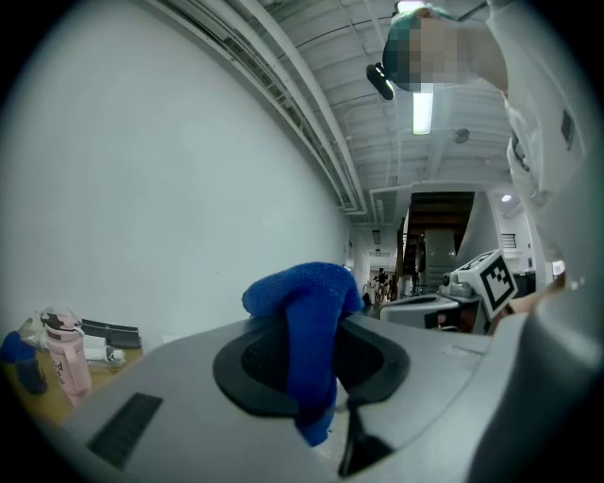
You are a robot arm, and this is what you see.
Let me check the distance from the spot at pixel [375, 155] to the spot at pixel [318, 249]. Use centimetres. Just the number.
163.9
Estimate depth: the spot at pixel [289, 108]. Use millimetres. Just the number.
1170
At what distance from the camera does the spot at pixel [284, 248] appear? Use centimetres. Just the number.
135.7
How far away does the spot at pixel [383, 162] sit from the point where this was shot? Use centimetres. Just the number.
186.9
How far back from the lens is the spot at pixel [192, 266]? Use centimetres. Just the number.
66.4
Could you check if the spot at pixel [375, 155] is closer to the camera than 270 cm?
Yes
